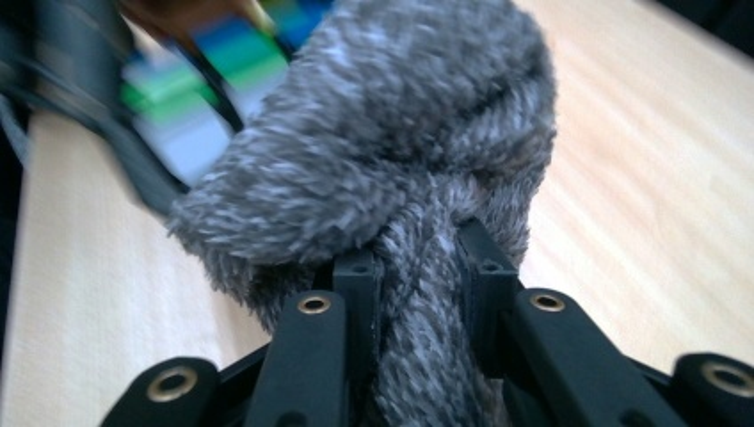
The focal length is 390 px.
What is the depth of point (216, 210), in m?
0.079
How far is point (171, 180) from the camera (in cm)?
10.2
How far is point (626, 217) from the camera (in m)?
0.244
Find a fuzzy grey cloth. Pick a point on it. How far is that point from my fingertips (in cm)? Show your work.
Where the fingertips would meet: pixel (407, 235), depth: about 11.2 cm
Fuzzy grey cloth: pixel (392, 177), depth: about 8.5 cm
Ahead = object depth - fingertip depth = 8.5 - 11.2 = -2.7 cm
Right of the fingertips: about -0.5 cm
Down from the fingertips: about -1.5 cm
Total distance = sqrt(ahead^2 + right^2 + down^2) = sqrt((-2.7)^2 + (-0.5)^2 + (-1.5)^2) = 3.1 cm
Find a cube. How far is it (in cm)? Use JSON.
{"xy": [191, 89], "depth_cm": 10.9}
